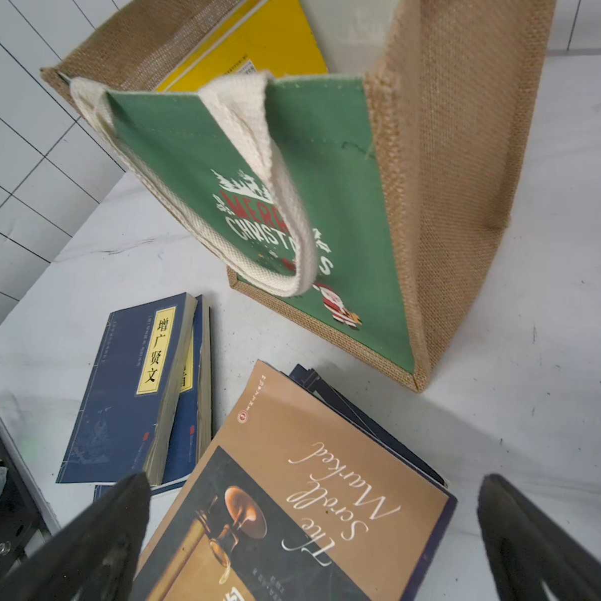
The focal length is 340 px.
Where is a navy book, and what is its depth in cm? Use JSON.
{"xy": [117, 441], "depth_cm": 33.0}
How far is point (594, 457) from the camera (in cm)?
22.9
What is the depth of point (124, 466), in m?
0.31
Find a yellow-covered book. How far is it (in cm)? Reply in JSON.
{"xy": [261, 38], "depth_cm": 25.6}
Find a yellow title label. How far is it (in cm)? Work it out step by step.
Pixel: (164, 318)
Edge pixels: (147, 393), (167, 308)
Span in pixels = √((167 - 147)² + (393 - 308)²) = 87 px
Actual span ≈ 9.0 cm
Depth = focal length × actual span / span in pixels = 340 × 9.0 / 87 = 35.2 cm
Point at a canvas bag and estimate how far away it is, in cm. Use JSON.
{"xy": [341, 182], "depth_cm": 14.8}
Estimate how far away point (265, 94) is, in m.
0.12
